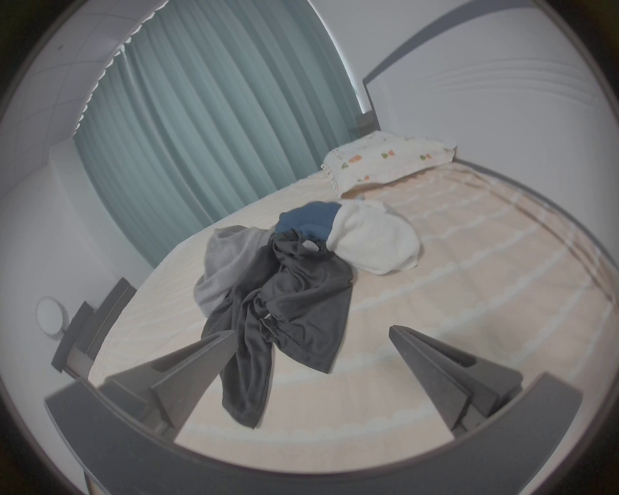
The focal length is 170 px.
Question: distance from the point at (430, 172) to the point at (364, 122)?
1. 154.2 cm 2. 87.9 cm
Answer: 2.

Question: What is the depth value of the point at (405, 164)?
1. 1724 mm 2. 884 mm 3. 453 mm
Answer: 3.

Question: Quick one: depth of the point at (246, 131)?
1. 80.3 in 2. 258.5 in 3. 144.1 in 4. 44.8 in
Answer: 4.

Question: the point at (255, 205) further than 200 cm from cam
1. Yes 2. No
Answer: 2.

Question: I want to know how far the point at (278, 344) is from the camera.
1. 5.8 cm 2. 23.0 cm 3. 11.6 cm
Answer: 2.

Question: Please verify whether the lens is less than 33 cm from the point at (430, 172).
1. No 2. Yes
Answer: 1.

